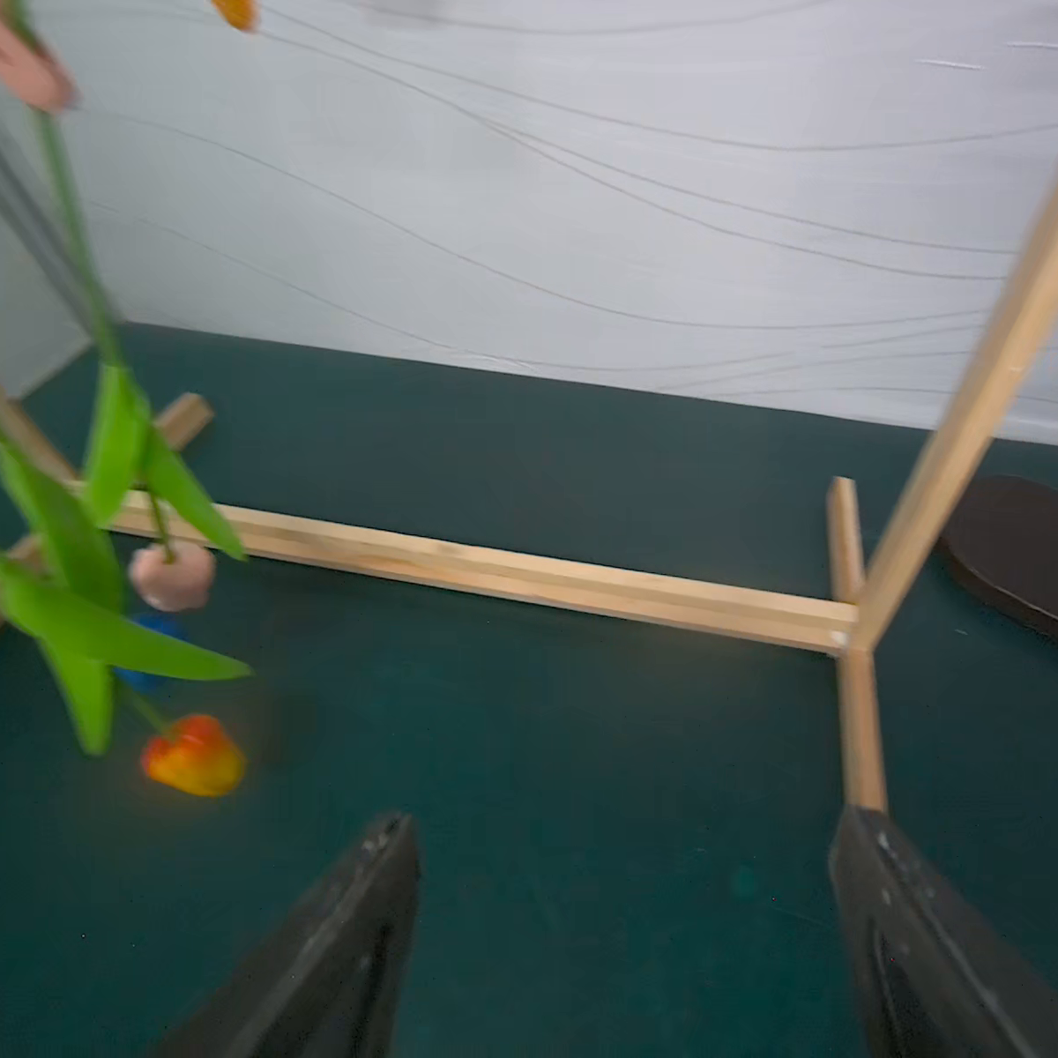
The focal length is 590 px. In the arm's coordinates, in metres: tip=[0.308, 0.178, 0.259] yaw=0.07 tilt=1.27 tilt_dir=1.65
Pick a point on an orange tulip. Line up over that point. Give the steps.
Orange tulip: at (196, 762)
Where the gripper would land: below the image
Gap right in the image ≈ -0.241 m
Gap up in the image ≈ 0.116 m
Image right, in the arm's axes = (cos(yaw), sin(yaw)) = (cos(0.07), sin(0.07)) = (0.998, 0.070)
Image up, in the arm's axes = (-sin(yaw), cos(yaw)) = (-0.070, 0.998)
Move = gap right * image right + gap up * image up = -0.241 * (0.998, 0.070) + 0.116 * (-0.070, 0.998) = (-0.249, 0.099) m
New position = tip + move = (0.308, 0.178) + (-0.249, 0.099) = (0.059, 0.277) m
Distance to move = sqrt((-0.249)^2 + 0.099^2) = 0.268 m
Lined up before moving (within 0.02 m)? 0.268 >= 0.02, so no
